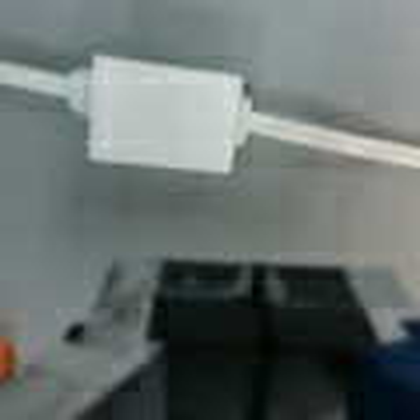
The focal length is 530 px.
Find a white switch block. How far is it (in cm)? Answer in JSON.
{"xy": [155, 117], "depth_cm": 15.8}
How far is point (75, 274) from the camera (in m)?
0.21
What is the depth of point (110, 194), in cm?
19.6
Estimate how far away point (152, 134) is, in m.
0.16
